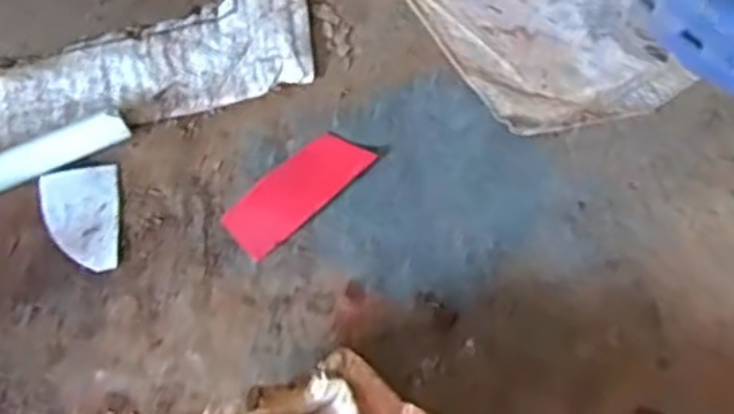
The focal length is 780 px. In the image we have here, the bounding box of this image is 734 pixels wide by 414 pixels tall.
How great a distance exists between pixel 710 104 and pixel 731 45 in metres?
0.056

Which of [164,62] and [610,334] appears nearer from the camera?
[610,334]

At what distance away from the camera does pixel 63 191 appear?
1.834 feet

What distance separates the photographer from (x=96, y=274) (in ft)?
1.769

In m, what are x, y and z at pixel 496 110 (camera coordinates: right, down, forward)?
(0.094, -0.070, 0.558)

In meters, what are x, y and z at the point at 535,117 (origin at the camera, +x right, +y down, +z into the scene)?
(0.121, -0.064, 0.553)

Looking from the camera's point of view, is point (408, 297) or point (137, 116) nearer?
point (408, 297)

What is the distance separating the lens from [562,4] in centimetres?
58.1

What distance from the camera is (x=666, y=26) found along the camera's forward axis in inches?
20.37

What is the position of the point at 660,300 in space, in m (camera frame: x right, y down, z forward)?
(0.189, 0.060, 0.504)

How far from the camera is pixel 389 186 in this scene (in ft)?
1.796

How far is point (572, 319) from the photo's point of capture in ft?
1.649

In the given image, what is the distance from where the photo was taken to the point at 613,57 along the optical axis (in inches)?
22.32

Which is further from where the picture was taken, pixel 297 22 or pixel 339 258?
pixel 297 22

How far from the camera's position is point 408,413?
42.4cm

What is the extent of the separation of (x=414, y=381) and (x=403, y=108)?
194 millimetres

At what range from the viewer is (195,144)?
0.572 m

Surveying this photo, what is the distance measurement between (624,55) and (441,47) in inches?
5.31

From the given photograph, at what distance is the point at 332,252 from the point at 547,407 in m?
0.170

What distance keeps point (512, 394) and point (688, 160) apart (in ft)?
0.673

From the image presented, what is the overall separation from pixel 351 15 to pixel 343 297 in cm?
22.5
